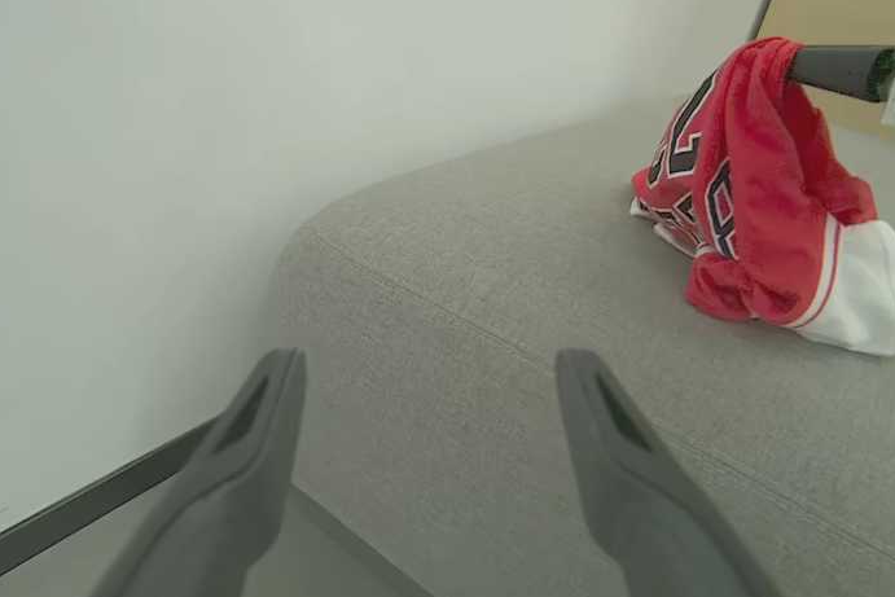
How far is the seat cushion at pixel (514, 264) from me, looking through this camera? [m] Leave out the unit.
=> 0.430
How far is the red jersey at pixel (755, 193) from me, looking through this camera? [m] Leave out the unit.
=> 0.349
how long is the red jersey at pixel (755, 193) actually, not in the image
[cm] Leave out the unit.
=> 16.5
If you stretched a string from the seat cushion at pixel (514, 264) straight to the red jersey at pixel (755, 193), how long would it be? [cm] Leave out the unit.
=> 15.3
